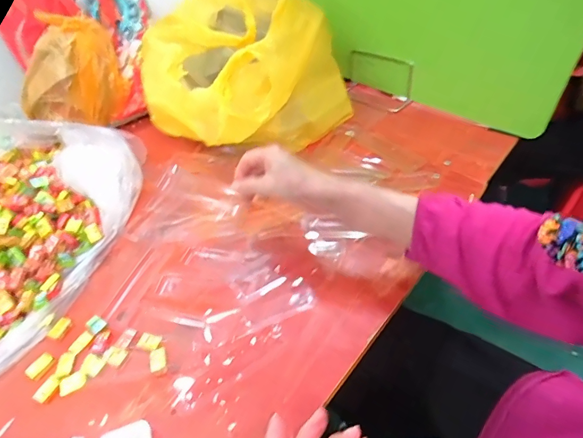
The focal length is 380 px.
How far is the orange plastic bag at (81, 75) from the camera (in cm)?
74.6
